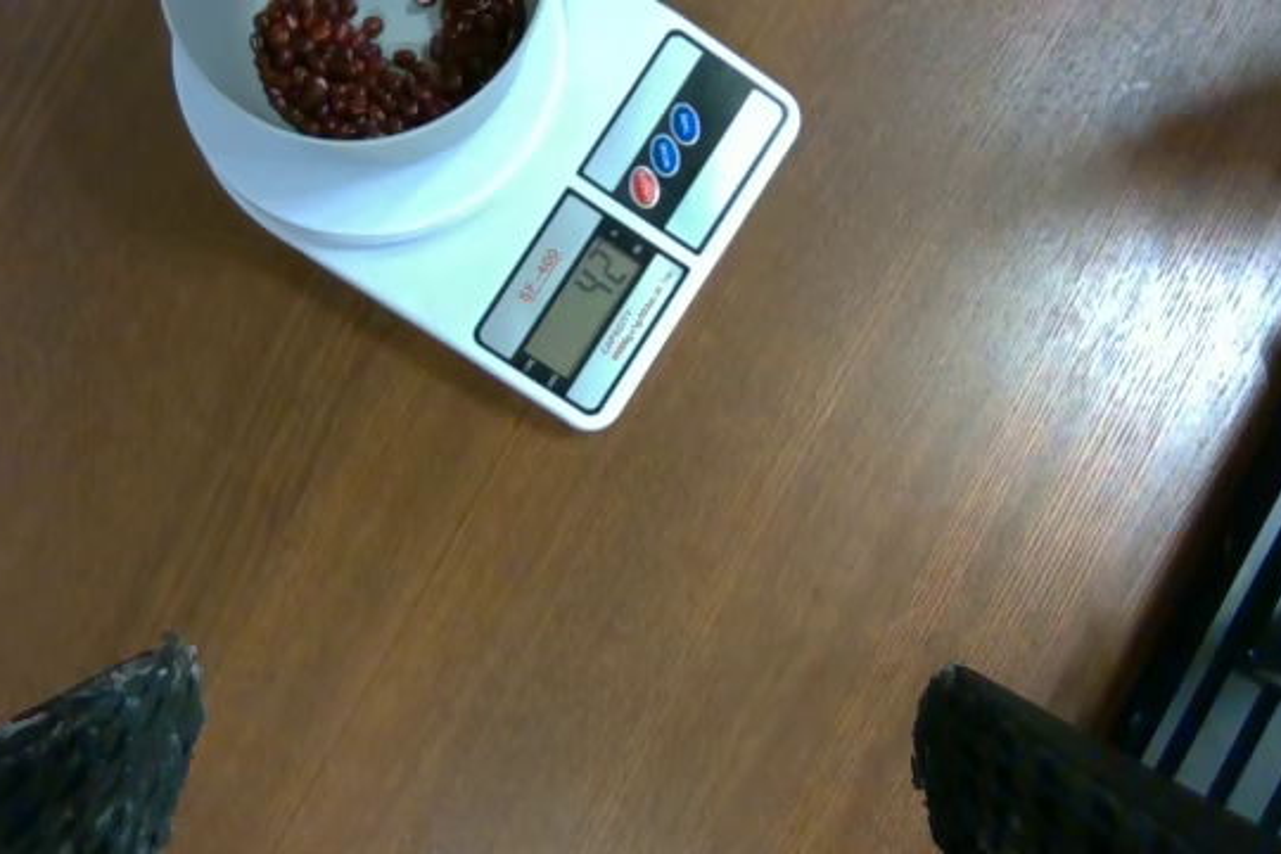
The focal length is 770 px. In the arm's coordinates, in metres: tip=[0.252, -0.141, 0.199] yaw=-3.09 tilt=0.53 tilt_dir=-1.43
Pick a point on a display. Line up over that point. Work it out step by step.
Display: pixel (603, 276)
Spot straight below the gripper: (595, 550)
Offset right in the image ≈ 0.003 m
Offset up in the image ≈ 0.104 m
Image right, in the arm's axes = (cos(yaw), sin(yaw)) = (cos(-3.09), sin(-3.09)) = (-0.999, -0.052)
Image up, in the arm's axes = (-sin(yaw), cos(yaw)) = (0.052, -0.999)
Move = offset right * image right + offset up * image up = 0.003 * (-0.999, -0.052) + 0.104 * (0.052, -0.999) = (0.002, -0.104) m
Goal = tip + move = (0.252, -0.141) + (0.002, -0.104) = (0.254, -0.245) m
Distance to move = sqrt(0.002^2 + (-0.104)^2) = 0.104 m
Lined up before the move (within 0.02 m)? 0.104 >= 0.02, so no
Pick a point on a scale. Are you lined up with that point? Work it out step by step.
Scale: pixel (534, 240)
Spot straight below the gripper: (595, 550)
Offset right in the image ≈ -0.022 m
Offset up in the image ≈ 0.116 m
Image right, in the arm's axes = (cos(yaw), sin(yaw)) = (cos(-3.09), sin(-3.09)) = (-0.999, -0.052)
Image up, in the arm's axes = (-sin(yaw), cos(yaw)) = (0.052, -0.999)
Move = offset right * image right + offset up * image up = -0.022 * (-0.999, -0.052) + 0.116 * (0.052, -0.999) = (0.028, -0.115) m
Goal = tip + move = (0.252, -0.141) + (0.028, -0.115) = (0.280, -0.256) m
Distance to move = sqrt(0.028^2 + (-0.115)^2) = 0.118 m
Lined up (within 0.02 m)? 0.118 >= 0.02, so no
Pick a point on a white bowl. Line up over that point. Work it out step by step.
White bowl: pixel (409, 34)
Spot straight below the gripper: (595, 550)
Offset right in the image ≈ -0.066 m
Offset up in the image ≈ 0.185 m
Image right, in the arm's axes = (cos(yaw), sin(yaw)) = (cos(-3.09), sin(-3.09)) = (-0.999, -0.052)
Image up, in the arm's axes = (-sin(yaw), cos(yaw)) = (0.052, -0.999)
Move = offset right * image right + offset up * image up = -0.066 * (-0.999, -0.052) + 0.185 * (0.052, -0.999) = (0.076, -0.181) m
Goal = tip + move = (0.252, -0.141) + (0.076, -0.181) = (0.328, -0.322) m
Distance to move = sqrt(0.076^2 + (-0.181)^2) = 0.196 m
Lined up before the move (within 0.02 m)? 0.196 >= 0.02, so no
